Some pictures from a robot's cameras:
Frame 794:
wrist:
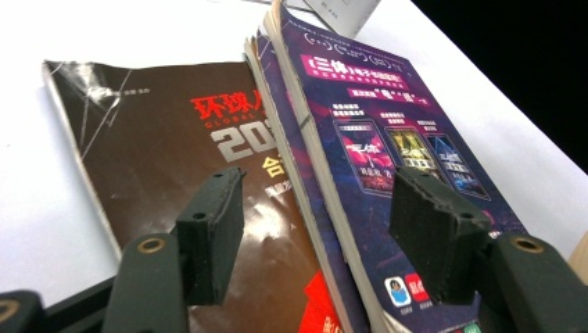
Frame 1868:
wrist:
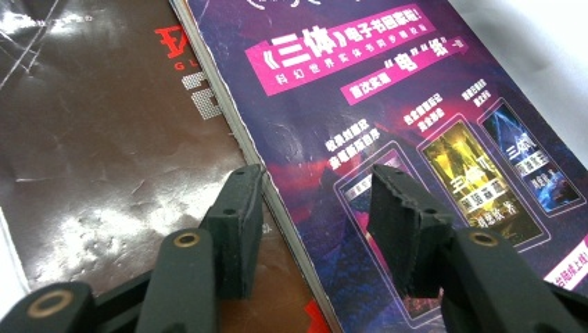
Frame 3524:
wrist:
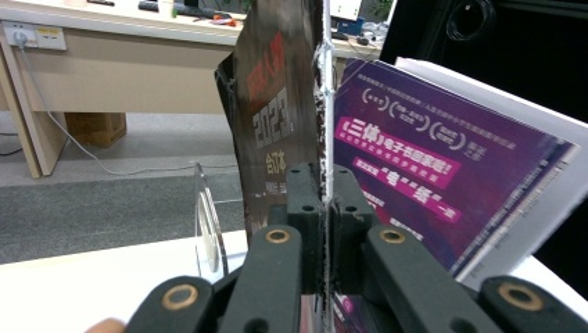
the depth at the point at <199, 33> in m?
1.264 metres from the camera.
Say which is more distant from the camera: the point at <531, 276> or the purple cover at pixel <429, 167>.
The point at <531, 276> lies farther out.
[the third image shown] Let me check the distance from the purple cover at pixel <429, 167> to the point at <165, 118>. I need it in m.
I'd say 2.147 metres.
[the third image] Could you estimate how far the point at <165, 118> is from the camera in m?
2.108 metres, roughly.
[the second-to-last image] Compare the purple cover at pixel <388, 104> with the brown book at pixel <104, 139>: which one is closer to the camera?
It's the brown book.
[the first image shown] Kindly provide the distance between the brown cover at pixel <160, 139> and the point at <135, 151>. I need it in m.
Roughly 0.015 metres.
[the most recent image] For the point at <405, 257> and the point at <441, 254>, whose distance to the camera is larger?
The point at <441, 254> is farther.
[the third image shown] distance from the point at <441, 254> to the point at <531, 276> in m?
About 0.365 metres, straight-line.
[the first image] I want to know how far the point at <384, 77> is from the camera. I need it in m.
Depth: 0.292 metres.
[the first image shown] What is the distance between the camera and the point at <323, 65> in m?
It's 0.250 metres away.
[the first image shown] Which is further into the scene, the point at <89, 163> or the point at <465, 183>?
The point at <465, 183> is further away.
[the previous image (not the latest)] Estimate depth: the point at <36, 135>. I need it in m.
Maybe 0.100 metres.
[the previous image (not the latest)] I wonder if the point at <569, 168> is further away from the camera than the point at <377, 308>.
Yes
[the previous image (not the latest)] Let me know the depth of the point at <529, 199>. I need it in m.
That's 0.146 metres.
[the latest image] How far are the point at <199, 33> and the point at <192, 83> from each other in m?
My estimate is 0.233 metres.
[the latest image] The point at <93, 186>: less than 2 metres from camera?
Yes
